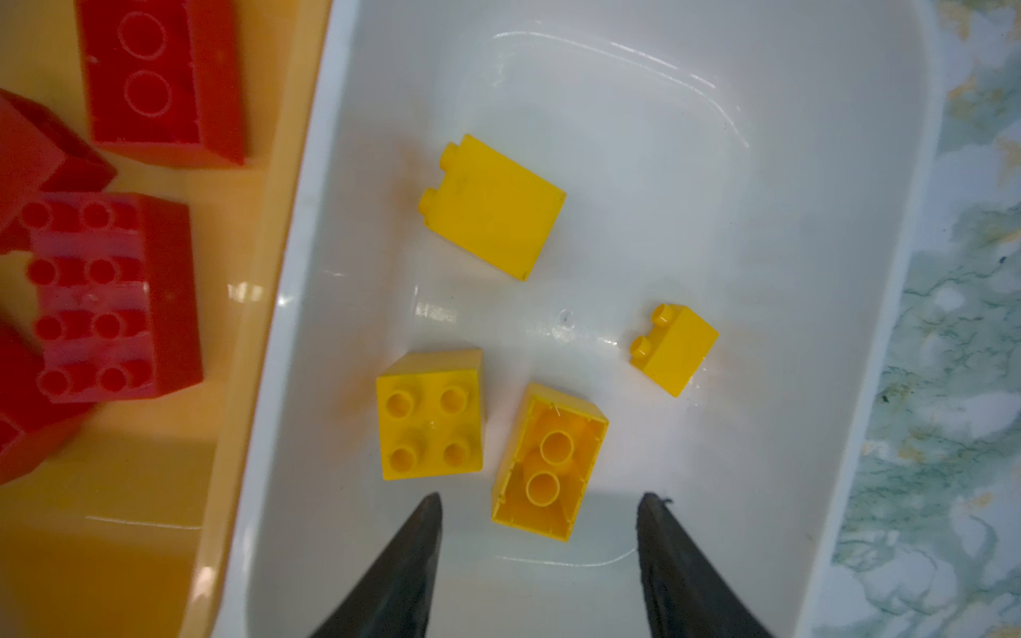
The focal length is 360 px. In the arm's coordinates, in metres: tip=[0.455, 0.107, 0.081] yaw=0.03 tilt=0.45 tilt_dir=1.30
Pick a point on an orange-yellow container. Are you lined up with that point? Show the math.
Orange-yellow container: at (118, 521)
Where the gripper would land: (518, 447)
Gap right in the image ≈ -0.152 m
Gap up in the image ≈ -0.027 m
Image right, in the arm's axes = (cos(yaw), sin(yaw)) = (cos(0.03), sin(0.03)) = (1.000, 0.030)
Image up, in the arm's axes = (-sin(yaw), cos(yaw)) = (-0.030, 1.000)
Move = gap right * image right + gap up * image up = -0.152 * (1.000, 0.030) + (-0.027) * (-0.030, 1.000) = (-0.151, -0.032) m
Target = tip + move = (0.455, 0.107) + (-0.151, -0.032) = (0.304, 0.075) m
Length of the move = sqrt((-0.151)^2 + (-0.032)^2) = 0.154 m
Lined up (within 0.02 m)? 0.154 >= 0.02, so no
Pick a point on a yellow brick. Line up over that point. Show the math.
Yellow brick: at (494, 207)
Where the gripper would land: (518, 447)
Gap right in the image ≈ -0.009 m
Gap up in the image ≈ 0.081 m
Image right, in the arm's axes = (cos(yaw), sin(yaw)) = (cos(0.03), sin(0.03)) = (1.000, 0.030)
Image up, in the arm's axes = (-sin(yaw), cos(yaw)) = (-0.030, 1.000)
Move = gap right * image right + gap up * image up = -0.009 * (1.000, 0.030) + 0.081 * (-0.030, 1.000) = (-0.011, 0.081) m
Target = tip + move = (0.455, 0.107) + (-0.011, 0.081) = (0.444, 0.188) m
Length of the move = sqrt((-0.011)^2 + 0.081^2) = 0.082 m
Lined up before the move (within 0.02 m)? 0.082 >= 0.02, so no
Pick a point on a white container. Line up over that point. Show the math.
White container: at (728, 129)
Where the gripper would land: (518, 447)
Gap right in the image ≈ 0.094 m
Gap up in the image ≈ 0.122 m
Image right, in the arm's axes = (cos(yaw), sin(yaw)) = (cos(0.03), sin(0.03)) = (1.000, 0.030)
Image up, in the arm's axes = (-sin(yaw), cos(yaw)) = (-0.030, 1.000)
Move = gap right * image right + gap up * image up = 0.094 * (1.000, 0.030) + 0.122 * (-0.030, 1.000) = (0.090, 0.125) m
Target = tip + move = (0.455, 0.107) + (0.090, 0.125) = (0.545, 0.232) m
Length of the move = sqrt(0.090^2 + 0.125^2) = 0.154 m
Lined up before the move (within 0.02 m)? 0.154 >= 0.02, so no
